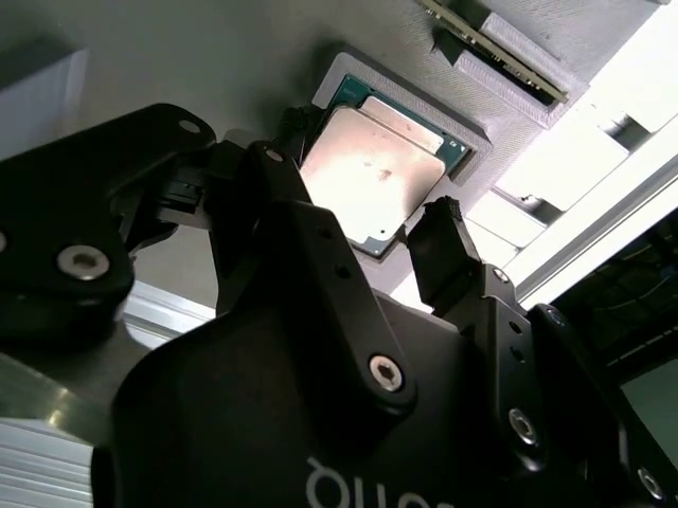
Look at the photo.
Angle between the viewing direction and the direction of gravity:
40 degrees
